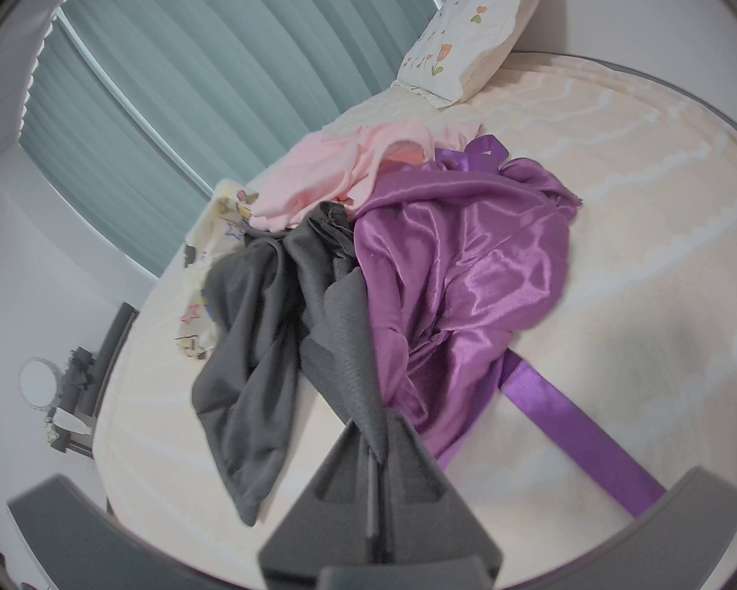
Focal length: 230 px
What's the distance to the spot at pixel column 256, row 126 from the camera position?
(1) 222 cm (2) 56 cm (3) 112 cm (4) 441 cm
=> (3)
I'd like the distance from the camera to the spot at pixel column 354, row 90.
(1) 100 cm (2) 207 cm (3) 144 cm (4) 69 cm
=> (1)
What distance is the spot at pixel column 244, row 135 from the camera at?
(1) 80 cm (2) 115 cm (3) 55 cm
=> (2)
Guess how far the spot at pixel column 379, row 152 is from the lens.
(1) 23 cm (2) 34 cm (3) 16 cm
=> (3)
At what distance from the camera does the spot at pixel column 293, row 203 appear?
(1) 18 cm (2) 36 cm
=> (1)
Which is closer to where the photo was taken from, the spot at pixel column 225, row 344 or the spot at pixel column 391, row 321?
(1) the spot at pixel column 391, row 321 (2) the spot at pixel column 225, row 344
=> (1)
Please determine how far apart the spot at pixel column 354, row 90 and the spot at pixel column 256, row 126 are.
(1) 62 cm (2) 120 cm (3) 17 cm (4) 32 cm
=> (1)
